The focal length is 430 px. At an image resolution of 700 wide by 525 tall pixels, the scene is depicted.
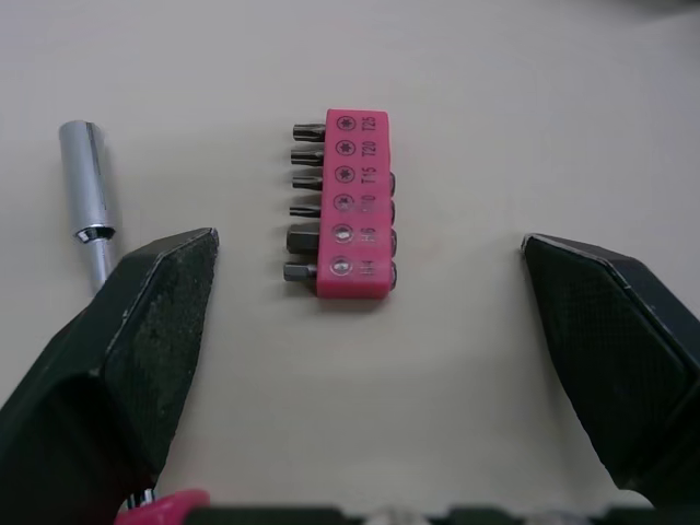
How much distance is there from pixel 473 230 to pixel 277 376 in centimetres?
6.0

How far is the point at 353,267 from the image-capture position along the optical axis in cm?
9.5

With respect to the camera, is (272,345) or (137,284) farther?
(272,345)

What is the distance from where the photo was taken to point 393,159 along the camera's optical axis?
0.115 metres

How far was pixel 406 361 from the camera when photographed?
0.096 meters

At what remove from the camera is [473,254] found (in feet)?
0.349

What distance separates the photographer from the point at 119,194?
114mm

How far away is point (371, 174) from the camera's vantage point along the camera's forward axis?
0.339 feet

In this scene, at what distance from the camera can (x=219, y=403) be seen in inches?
3.60

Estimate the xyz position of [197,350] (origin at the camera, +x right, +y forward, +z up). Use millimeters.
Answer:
(-34, 93, -19)

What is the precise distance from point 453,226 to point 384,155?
25 millimetres

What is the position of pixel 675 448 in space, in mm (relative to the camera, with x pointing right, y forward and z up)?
(46, 59, -26)

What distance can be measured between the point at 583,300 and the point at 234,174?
90mm

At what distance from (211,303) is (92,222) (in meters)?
0.036

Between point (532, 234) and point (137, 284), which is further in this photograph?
point (532, 234)

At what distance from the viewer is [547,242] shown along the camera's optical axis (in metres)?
0.094

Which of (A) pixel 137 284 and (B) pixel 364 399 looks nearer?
(A) pixel 137 284
